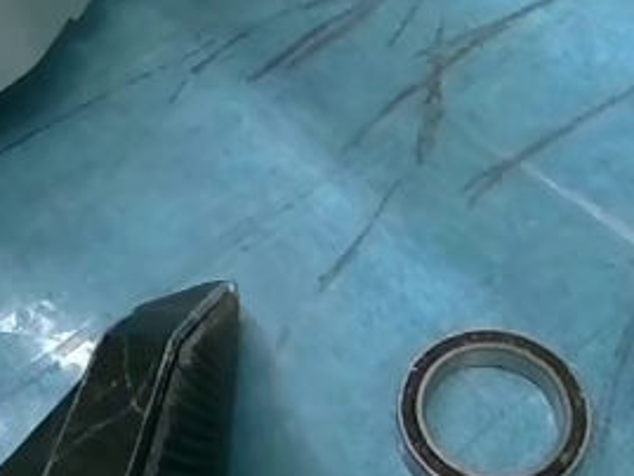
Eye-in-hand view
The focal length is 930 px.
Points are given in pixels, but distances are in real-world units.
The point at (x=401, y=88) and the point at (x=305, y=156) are 1.9 centimeters apart.
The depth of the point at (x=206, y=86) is 13.4 centimeters.
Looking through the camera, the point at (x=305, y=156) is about 12.5 centimeters away.
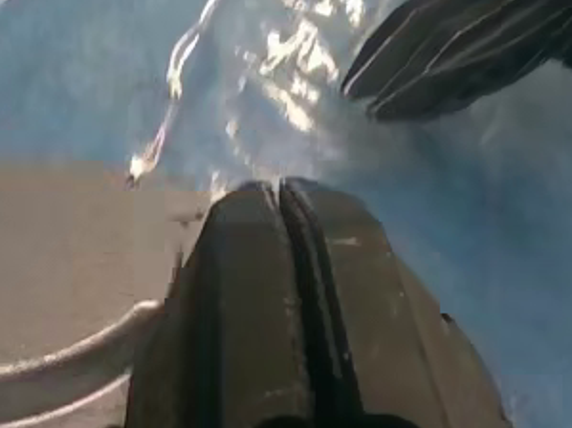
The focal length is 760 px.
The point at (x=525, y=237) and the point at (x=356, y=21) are 10.4 centimeters apart.
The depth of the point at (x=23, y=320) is 9.3 centimeters.
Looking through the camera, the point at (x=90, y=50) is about 23.2 centimeters away.
